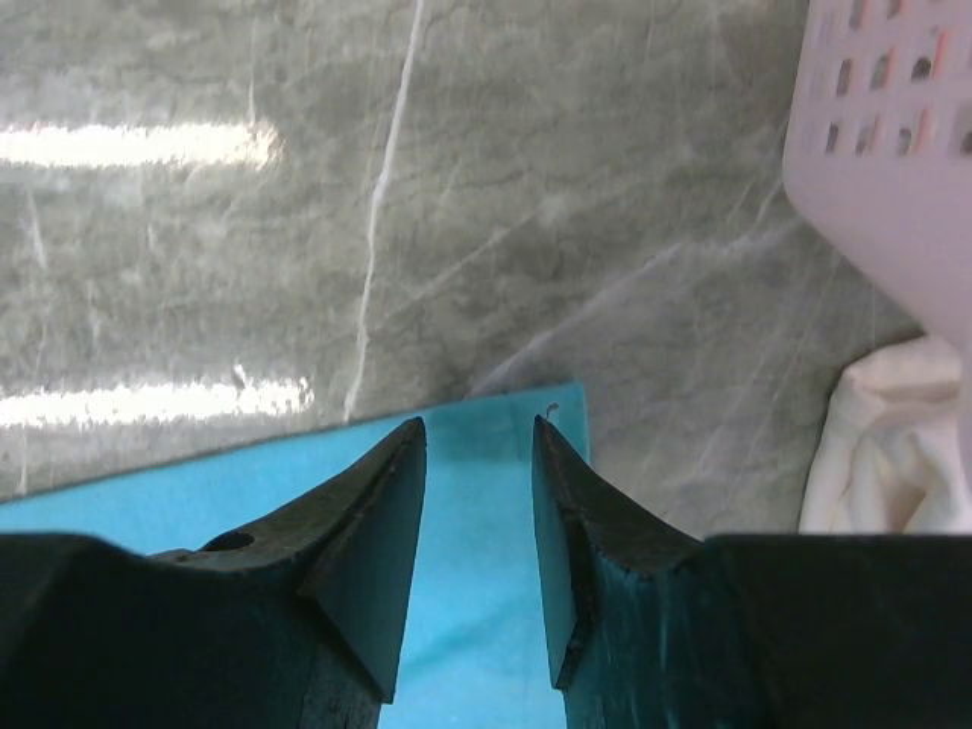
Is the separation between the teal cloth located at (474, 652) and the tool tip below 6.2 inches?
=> Yes.
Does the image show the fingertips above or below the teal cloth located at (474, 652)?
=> Above.
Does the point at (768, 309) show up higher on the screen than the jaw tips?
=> Yes.
